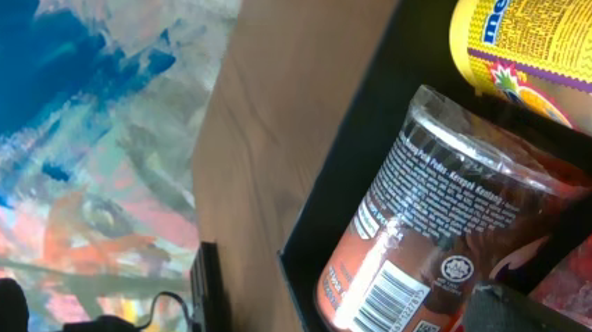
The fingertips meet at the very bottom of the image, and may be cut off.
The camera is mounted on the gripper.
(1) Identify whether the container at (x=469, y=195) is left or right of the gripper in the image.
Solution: Right
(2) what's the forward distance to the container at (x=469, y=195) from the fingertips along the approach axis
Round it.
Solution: 6 cm
